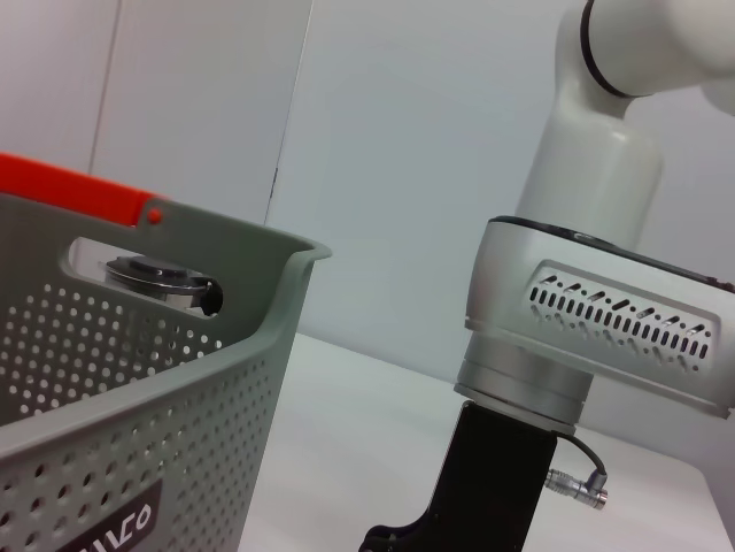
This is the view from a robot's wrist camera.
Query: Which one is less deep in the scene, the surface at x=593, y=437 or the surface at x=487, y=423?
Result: the surface at x=487, y=423
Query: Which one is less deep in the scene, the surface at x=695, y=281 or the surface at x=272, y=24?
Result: the surface at x=695, y=281
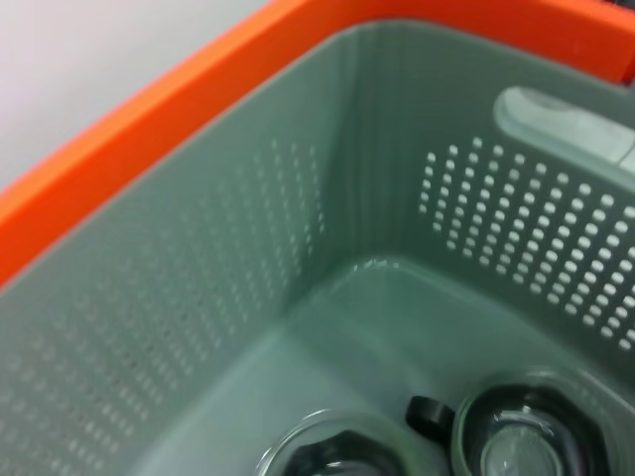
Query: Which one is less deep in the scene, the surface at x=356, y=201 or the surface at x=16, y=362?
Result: the surface at x=16, y=362
